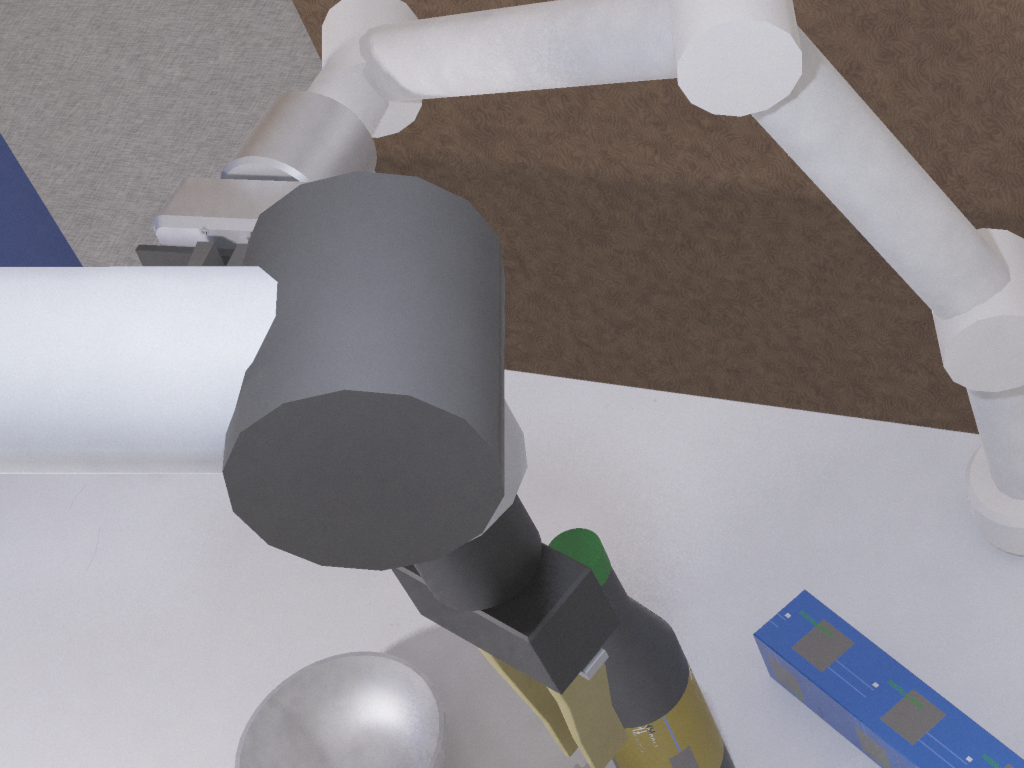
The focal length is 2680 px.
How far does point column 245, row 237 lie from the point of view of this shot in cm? 150cm
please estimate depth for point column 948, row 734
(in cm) 144cm
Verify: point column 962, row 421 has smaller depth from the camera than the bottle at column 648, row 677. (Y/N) N
